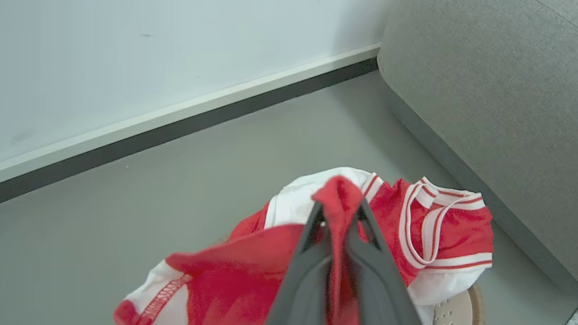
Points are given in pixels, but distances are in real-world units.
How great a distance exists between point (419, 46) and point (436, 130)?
0.443 feet

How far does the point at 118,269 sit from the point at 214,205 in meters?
0.160

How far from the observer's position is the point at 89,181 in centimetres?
56.6

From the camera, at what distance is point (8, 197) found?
0.536m

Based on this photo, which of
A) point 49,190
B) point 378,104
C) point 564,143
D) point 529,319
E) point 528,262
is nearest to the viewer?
point 564,143

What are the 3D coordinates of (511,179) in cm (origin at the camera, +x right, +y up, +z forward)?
(30.7, -2.2, 40.3)

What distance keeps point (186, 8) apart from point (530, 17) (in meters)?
0.439

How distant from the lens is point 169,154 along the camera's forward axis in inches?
23.73

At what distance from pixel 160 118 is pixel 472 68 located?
488 mm

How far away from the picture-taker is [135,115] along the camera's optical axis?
0.555 metres

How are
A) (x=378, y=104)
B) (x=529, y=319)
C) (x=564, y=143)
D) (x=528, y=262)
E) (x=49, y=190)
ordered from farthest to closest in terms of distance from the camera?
(x=378, y=104) > (x=49, y=190) > (x=528, y=262) > (x=529, y=319) > (x=564, y=143)

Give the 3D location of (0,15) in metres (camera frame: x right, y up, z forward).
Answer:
(-0.311, 0.160, 0.380)

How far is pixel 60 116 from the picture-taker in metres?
0.494

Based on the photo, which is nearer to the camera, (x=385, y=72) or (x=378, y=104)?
(x=385, y=72)

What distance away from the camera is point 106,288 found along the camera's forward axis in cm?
46.3

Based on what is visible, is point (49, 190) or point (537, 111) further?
point (49, 190)

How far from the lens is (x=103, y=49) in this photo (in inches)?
18.03

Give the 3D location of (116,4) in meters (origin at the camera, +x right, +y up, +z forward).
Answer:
(-0.211, 0.195, 0.427)

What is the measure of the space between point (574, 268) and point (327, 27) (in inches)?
21.85

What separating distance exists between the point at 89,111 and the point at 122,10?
163 mm

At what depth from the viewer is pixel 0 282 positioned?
1.528ft

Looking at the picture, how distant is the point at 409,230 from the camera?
330 mm

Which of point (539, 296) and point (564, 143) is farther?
point (539, 296)
